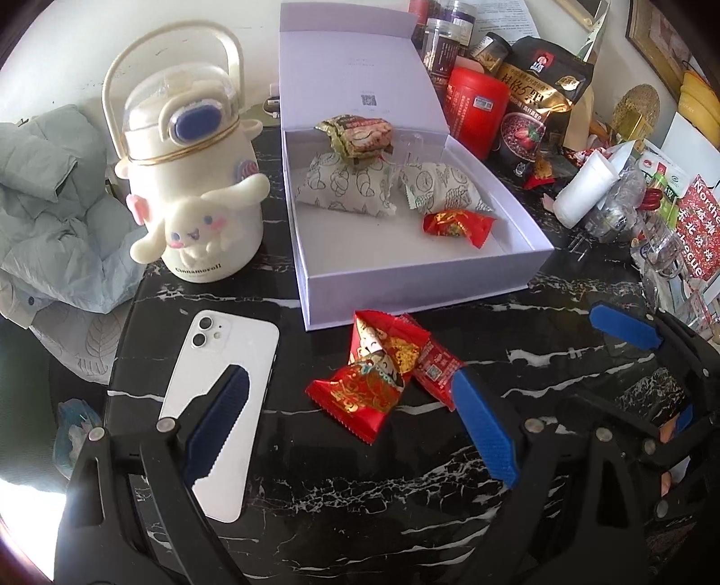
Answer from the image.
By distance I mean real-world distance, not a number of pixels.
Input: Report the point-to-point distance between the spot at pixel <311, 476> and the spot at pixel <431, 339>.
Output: 5.2 in
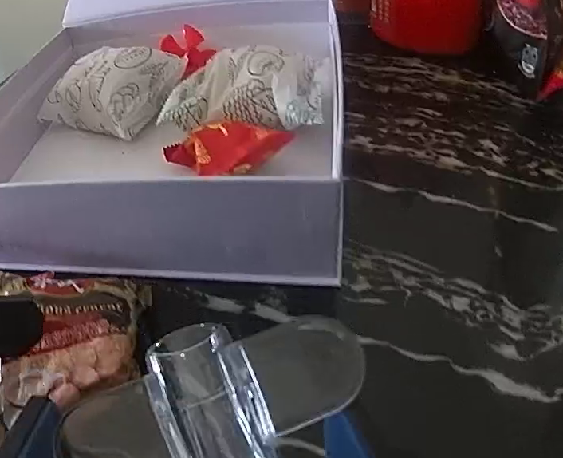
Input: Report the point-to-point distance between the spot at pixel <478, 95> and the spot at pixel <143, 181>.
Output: 10.7 in
